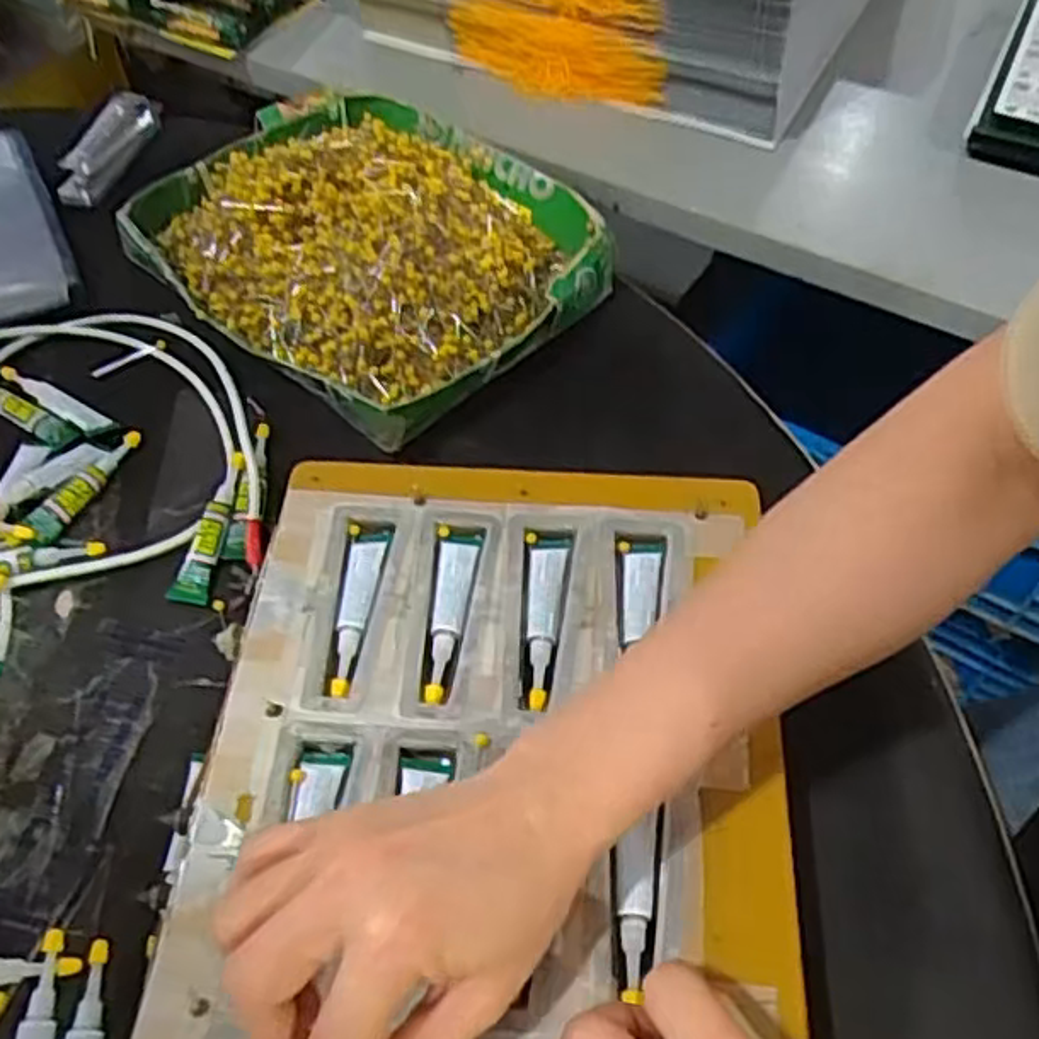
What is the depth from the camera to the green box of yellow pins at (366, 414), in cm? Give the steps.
Edges: (117, 214), (612, 288)
True span across the line of sight: about 31.5 cm
Span in pixels = sqrt((612 - 117)^2 + (288 - 214)^2) = 501 px
Focal length: about 990 px
Depth = focal length * true span / span in pixels = 990 * 31.5 / 501 = 62.2 cm
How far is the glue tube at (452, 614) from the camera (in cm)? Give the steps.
Edges: (456, 526), (440, 705)
True span across the line of sight: about 8.2 cm
Span in pixels = sqrt((456 - 440)^2 + (705 - 526)^2) = 180 px
Depth = focal length * true span / span in pixels = 990 * 8.2 / 180 = 45.1 cm
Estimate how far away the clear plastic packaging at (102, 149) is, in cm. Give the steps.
Edges: (147, 98), (63, 204)
True span across the line of sight: about 10.1 cm
Span in pixels = sqrt((147 - 63)^2 + (204 - 98)^2) = 135 px
Depth = focal length * true span / span in pixels = 990 * 10.1 / 135 = 74.1 cm
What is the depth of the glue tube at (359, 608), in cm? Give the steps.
Edges: (371, 523), (342, 699)
True span across the line of sight: about 8.1 cm
Span in pixels = sqrt((371 - 342)^2 + (699 - 523)^2) = 178 px
Depth = focal length * true span / span in pixels = 990 * 8.1 / 178 = 45.1 cm
